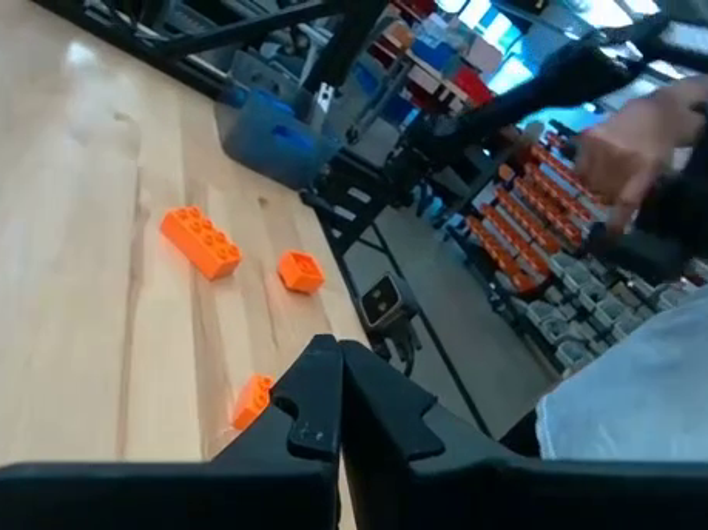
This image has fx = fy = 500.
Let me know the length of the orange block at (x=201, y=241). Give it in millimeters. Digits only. 70
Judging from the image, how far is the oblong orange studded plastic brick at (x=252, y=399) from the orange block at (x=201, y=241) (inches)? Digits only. 5.9
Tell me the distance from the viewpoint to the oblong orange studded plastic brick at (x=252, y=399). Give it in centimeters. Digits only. 31.0
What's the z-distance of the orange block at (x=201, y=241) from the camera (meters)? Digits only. 0.405
